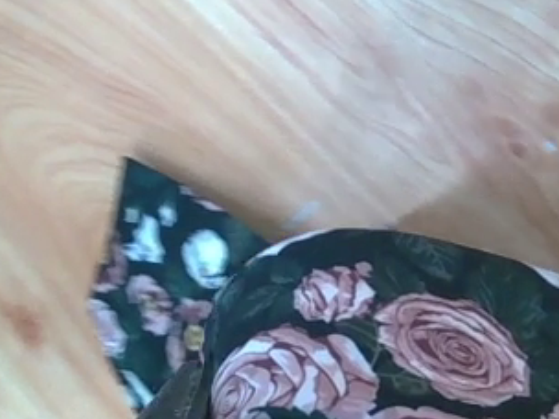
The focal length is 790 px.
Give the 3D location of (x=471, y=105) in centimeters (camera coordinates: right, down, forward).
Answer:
(4.5, -2.4, 19.1)

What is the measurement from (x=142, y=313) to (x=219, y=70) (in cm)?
7.3

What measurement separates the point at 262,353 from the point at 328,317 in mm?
13

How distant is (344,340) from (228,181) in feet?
0.360

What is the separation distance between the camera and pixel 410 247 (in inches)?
5.56

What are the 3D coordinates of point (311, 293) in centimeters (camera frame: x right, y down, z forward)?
(0.5, 1.4, 12.5)

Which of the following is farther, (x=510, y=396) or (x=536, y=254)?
(x=536, y=254)

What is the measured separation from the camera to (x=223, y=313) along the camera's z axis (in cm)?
13.3

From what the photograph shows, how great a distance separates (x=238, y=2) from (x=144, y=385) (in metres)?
0.113

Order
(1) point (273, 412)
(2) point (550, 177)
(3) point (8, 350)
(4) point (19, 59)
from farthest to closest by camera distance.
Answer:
(3) point (8, 350), (4) point (19, 59), (2) point (550, 177), (1) point (273, 412)

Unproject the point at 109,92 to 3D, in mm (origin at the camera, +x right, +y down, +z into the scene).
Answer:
(-49, -33, 229)

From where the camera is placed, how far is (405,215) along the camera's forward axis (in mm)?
202

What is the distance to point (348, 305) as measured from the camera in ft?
0.404

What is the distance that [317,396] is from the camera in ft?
0.349

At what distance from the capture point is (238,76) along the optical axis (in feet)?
0.696

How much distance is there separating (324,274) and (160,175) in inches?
4.12

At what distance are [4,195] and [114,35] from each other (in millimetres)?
67

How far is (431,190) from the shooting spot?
0.651ft

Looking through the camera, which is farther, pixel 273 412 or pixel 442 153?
pixel 442 153

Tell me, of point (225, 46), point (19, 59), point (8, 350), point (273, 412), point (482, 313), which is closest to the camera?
point (273, 412)

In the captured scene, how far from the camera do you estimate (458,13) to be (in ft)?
0.615

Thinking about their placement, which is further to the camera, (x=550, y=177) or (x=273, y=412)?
(x=550, y=177)

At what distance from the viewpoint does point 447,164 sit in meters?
0.196
